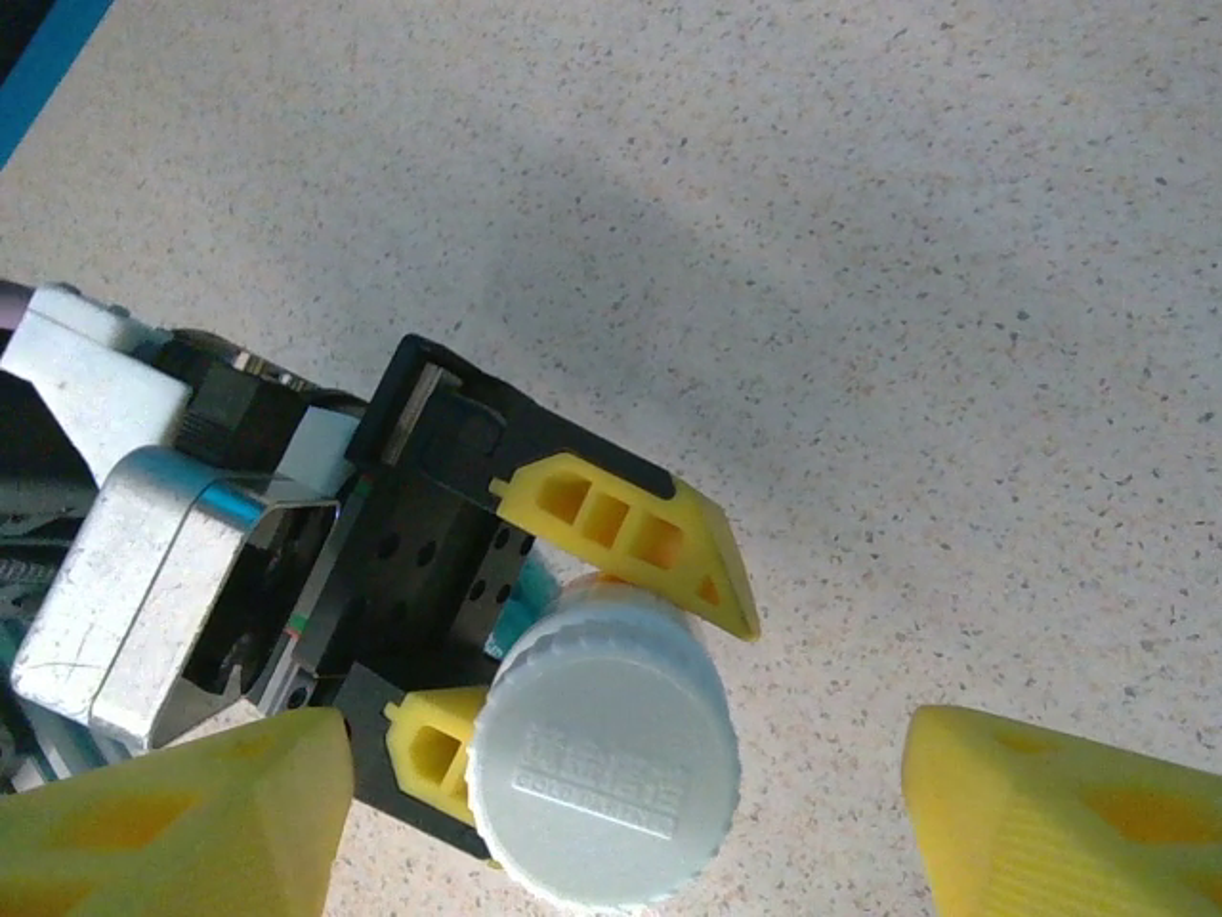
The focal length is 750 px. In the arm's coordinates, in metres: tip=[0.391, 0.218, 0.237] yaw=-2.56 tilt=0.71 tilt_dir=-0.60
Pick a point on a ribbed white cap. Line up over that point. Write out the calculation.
Ribbed white cap: at (604, 746)
Spot straight below the gripper: (661, 723)
Error right in the picture ~ -0.009 m
Error up in the picture ~ -0.004 m
Picture right, in the arm's axes = (cos(yaw), sin(yaw)) = (cos(-2.56), sin(-2.56)) = (-0.836, -0.549)
Picture up, in the arm's axes = (-sin(yaw), cos(yaw)) = (0.549, -0.836)
Move = error right * picture right + error up * picture up = -0.009 * (-0.836, -0.549) + (-0.004) * (0.549, -0.836) = (0.005, 0.008) m
Goal = tip + move = (0.391, 0.218) + (0.005, 0.008) = (0.396, 0.226) m
Length of the move = sqrt(0.005**2 + 0.008**2) = 0.009 m
Lined up before the move (within 0.02 m)? 0.009 < 0.02, so yes
